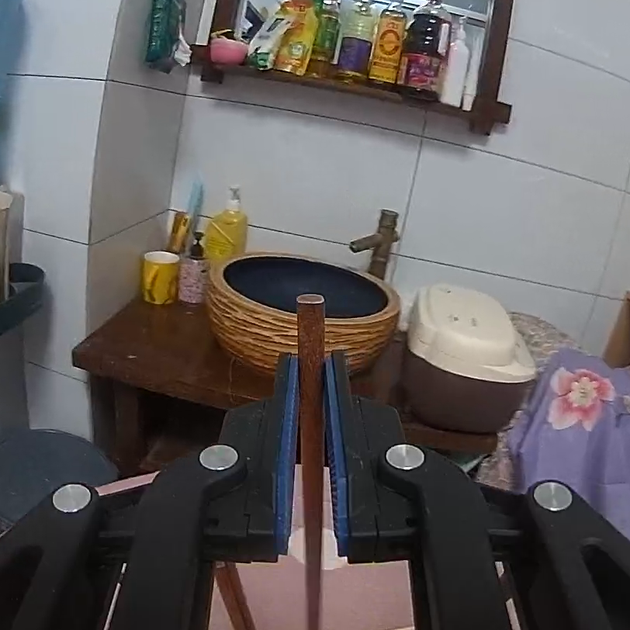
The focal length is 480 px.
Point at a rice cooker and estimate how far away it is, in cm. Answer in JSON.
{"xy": [467, 369], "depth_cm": 70.7}
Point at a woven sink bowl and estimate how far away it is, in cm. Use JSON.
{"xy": [261, 282], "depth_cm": 104.6}
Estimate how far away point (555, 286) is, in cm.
117.5
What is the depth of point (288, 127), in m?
1.140
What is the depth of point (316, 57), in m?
1.026
